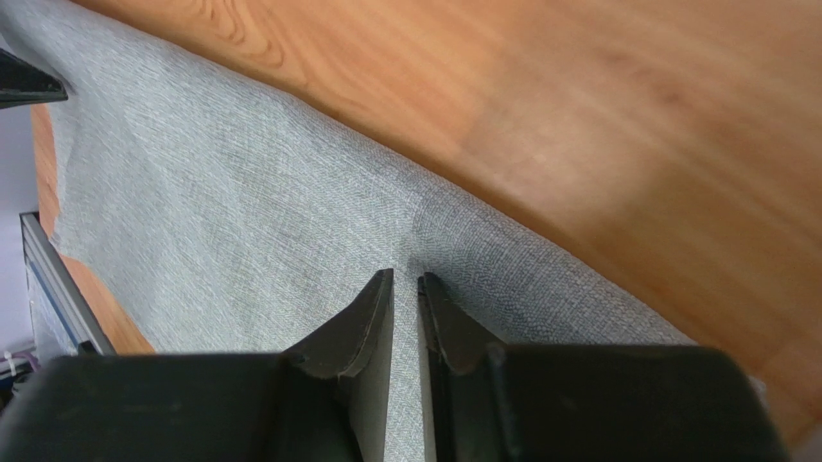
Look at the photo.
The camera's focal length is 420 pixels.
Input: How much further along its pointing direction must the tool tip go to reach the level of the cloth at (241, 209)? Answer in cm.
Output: To be level with the cloth at (241, 209), the gripper must still advance 6.2 centimeters.
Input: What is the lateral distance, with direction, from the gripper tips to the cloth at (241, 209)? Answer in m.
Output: The lateral move that lines the hand up with the cloth at (241, 209) is 0.085 meters left.
